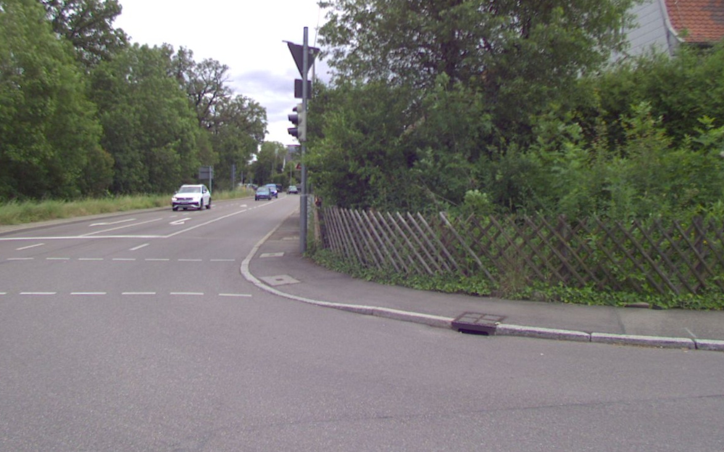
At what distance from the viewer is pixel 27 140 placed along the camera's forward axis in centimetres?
3238

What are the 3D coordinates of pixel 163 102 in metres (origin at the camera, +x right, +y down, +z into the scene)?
(-17.53, -10.56, 52.45)

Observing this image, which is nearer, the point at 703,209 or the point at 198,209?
the point at 703,209

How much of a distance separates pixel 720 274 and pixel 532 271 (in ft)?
7.01

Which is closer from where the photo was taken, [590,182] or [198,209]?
[590,182]

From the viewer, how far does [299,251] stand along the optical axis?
1392 centimetres

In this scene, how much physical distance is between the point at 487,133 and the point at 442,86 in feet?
4.72

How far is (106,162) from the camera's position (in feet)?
139

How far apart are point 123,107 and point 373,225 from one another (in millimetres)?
43497

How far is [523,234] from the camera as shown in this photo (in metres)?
8.59

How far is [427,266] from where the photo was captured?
30.7ft

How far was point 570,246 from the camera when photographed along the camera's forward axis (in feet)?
27.3

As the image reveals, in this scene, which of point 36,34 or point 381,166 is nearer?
point 381,166

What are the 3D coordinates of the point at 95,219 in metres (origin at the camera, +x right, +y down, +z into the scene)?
(-12.27, -0.25, 27.40)

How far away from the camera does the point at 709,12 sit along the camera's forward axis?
19086mm

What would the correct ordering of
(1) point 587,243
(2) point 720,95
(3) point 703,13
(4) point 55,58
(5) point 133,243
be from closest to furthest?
(1) point 587,243 → (2) point 720,95 → (5) point 133,243 → (3) point 703,13 → (4) point 55,58

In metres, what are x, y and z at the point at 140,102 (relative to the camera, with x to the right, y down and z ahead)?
(-18.96, -10.24, 50.44)

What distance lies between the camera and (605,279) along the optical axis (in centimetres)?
853

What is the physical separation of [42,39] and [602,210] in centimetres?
3715

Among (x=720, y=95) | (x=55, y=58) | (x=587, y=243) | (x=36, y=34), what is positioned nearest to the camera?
(x=587, y=243)

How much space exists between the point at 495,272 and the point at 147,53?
1942 inches

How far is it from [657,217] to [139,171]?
156ft

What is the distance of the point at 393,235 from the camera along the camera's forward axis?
1053 centimetres
